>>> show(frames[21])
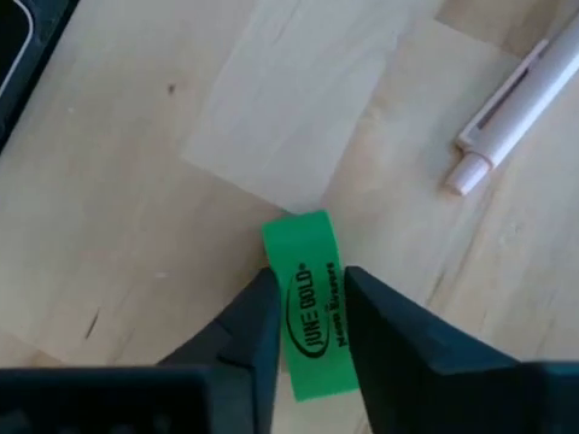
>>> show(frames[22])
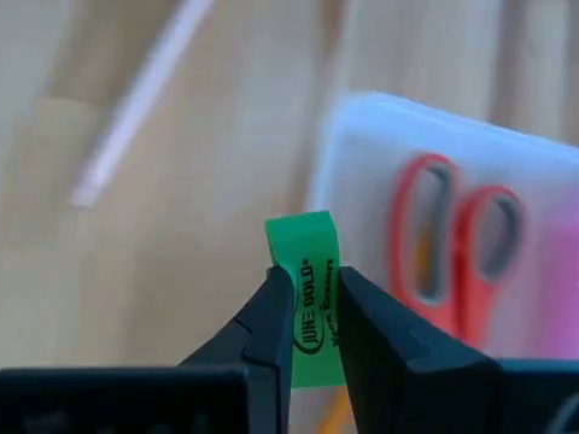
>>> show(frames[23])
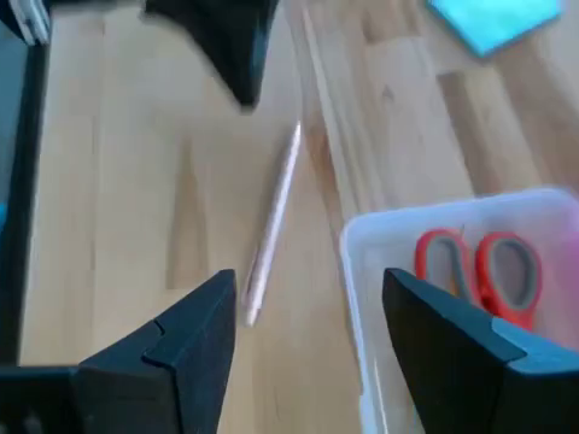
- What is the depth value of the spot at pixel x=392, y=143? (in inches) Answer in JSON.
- {"answer_in": 11.4}
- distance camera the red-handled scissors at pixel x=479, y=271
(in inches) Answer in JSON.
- {"answer_in": 9.0}
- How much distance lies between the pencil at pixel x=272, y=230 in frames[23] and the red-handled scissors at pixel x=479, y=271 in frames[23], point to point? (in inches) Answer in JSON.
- {"answer_in": 5.2}
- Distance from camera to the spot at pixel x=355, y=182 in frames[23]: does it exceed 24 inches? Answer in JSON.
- {"answer": false}
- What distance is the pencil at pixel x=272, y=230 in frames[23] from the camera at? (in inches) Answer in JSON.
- {"answer_in": 10.8}
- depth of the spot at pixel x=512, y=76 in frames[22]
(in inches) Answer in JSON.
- {"answer_in": 9.0}
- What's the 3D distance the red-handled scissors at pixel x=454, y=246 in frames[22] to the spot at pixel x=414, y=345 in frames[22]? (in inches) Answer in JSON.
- {"answer_in": 5.0}
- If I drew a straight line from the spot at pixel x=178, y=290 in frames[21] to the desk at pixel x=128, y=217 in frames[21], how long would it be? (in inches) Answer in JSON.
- {"answer_in": 1.0}
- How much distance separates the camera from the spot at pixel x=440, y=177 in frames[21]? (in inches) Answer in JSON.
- {"answer_in": 4.4}
